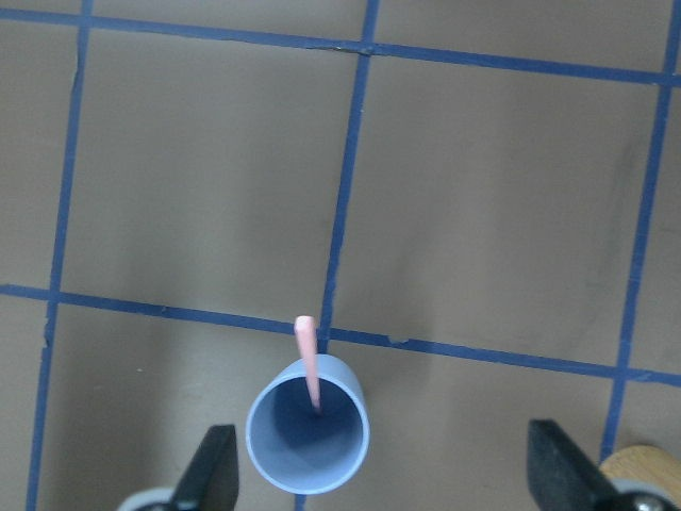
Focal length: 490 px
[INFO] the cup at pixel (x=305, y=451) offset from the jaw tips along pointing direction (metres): 0.204
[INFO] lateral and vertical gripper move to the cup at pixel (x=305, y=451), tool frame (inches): left: 1.6; down: 4.3
